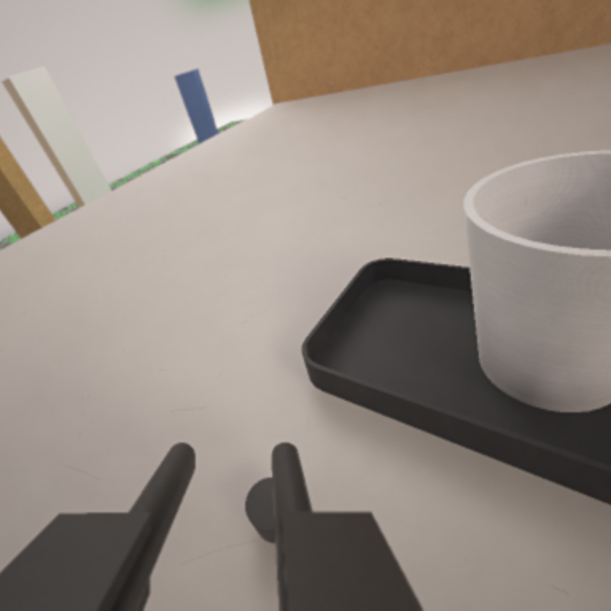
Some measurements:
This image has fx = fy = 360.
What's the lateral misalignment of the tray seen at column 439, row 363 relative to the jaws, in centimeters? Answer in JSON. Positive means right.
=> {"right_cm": 9.6}
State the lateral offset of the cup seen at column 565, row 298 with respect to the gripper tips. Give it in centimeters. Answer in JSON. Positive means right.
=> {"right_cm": 9.9}
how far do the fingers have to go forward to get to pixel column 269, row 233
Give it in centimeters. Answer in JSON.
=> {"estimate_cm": 22.1}
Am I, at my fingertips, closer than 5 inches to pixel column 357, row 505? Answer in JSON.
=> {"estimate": true}
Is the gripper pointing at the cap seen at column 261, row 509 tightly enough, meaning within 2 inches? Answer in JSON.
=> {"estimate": true}
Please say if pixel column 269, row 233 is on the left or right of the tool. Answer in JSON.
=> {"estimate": "right"}
